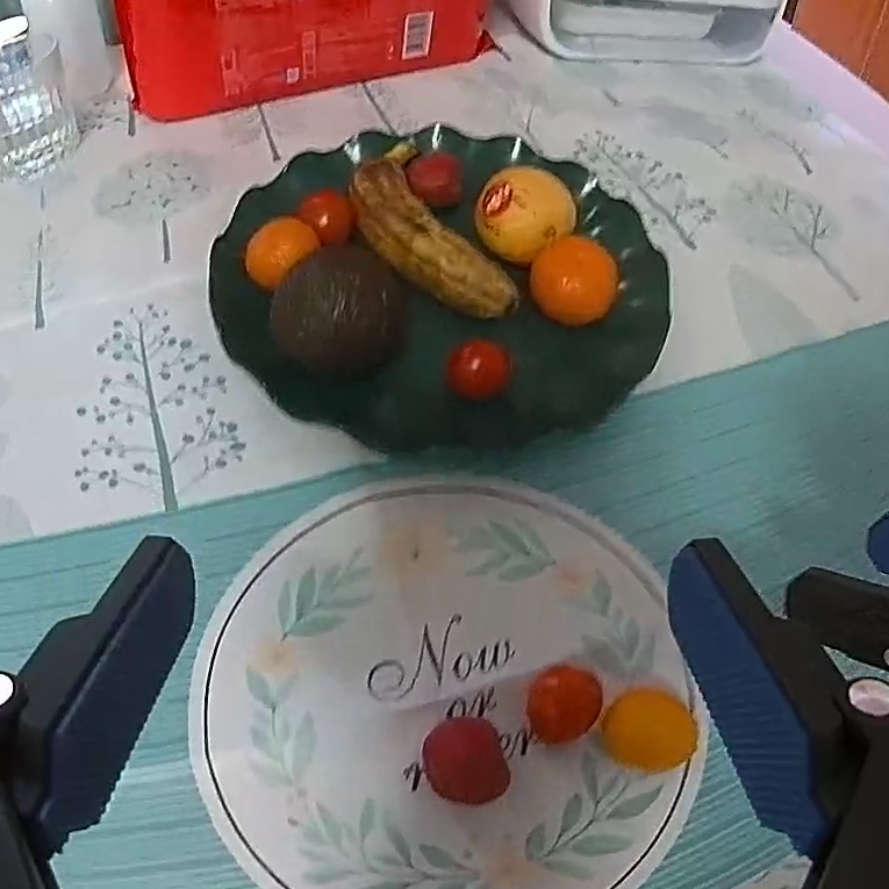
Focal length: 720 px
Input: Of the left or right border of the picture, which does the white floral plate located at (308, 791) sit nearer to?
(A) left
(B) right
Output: (A)
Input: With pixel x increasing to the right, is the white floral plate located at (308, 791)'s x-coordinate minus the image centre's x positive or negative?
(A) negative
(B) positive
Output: (A)
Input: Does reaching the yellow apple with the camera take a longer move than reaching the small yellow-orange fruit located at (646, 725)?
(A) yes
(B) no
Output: (A)
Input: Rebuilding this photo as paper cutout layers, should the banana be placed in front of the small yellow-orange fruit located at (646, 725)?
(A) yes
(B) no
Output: (B)
